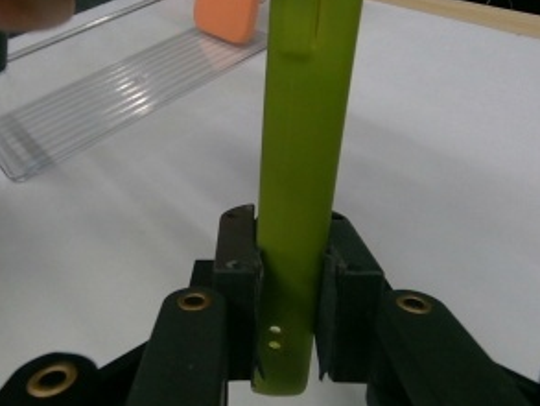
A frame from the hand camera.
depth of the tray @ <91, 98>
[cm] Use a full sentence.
The tray @ <91, 98> is at a depth of 31.5 centimetres.
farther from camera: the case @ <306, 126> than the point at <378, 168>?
No.
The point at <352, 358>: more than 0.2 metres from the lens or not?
No.
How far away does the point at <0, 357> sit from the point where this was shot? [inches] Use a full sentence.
The camera is separated from the point at <0, 357> by 6.7 inches.
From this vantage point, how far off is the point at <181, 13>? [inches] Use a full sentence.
The camera sees the point at <181, 13> at a depth of 15.1 inches.
